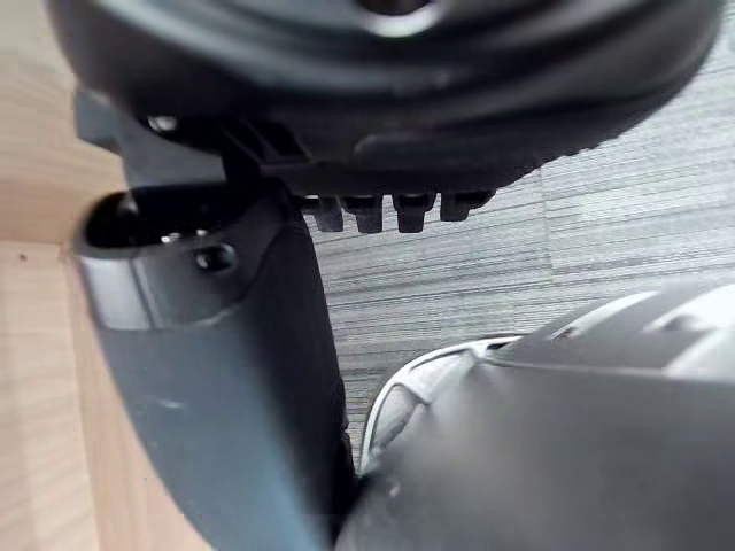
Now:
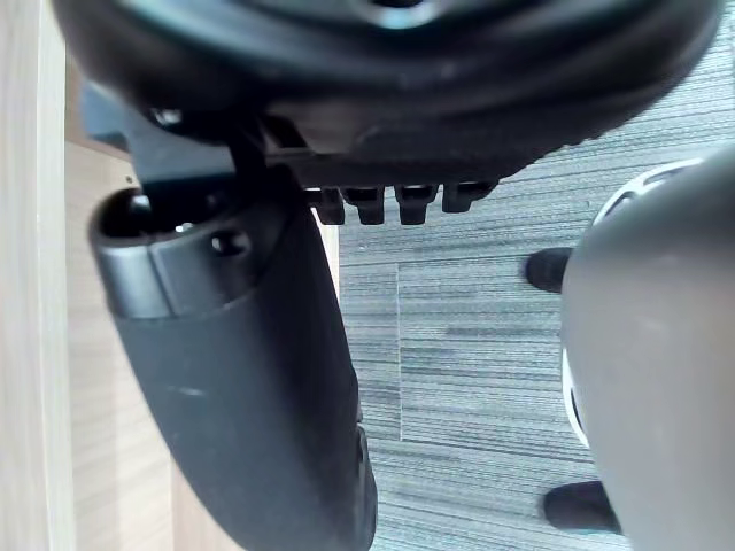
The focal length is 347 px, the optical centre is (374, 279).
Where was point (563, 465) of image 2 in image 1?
hidden
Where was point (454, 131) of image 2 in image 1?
on the gripper
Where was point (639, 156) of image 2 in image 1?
hidden
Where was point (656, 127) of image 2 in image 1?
hidden
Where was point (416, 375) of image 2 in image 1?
hidden
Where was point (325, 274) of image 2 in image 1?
on the gripper
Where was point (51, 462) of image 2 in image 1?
out of view
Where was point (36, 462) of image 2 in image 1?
out of view
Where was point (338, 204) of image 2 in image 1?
on the gripper
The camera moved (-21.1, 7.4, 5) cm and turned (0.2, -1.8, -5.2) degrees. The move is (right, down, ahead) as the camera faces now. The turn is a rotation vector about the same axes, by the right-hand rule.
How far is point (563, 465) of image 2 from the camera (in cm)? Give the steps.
Match in image 1: hidden, so can't triangulate
Depth by eye ~ 55.1 cm
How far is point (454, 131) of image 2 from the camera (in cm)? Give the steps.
Match in image 1: it moves with the camera, so can't triangulate
Depth by eye ~ 5.1 cm
